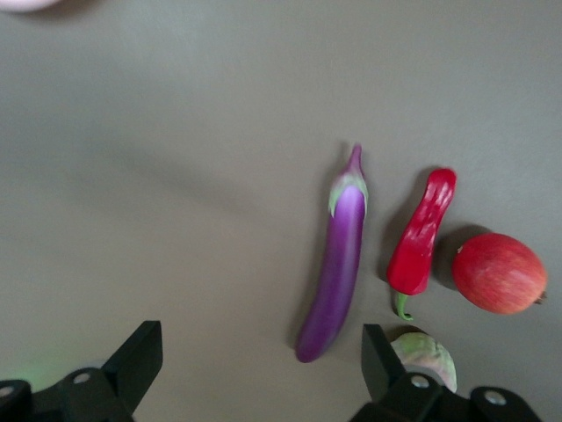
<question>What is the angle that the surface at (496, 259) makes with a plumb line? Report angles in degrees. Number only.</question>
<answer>48</answer>
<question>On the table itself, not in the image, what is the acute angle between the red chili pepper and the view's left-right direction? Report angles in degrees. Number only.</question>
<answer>80</answer>
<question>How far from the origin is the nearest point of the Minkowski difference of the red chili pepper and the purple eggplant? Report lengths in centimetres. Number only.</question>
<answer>3</answer>
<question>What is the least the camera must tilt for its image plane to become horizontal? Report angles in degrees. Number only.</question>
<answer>15</answer>
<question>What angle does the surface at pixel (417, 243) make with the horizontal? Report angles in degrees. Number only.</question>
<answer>14</answer>
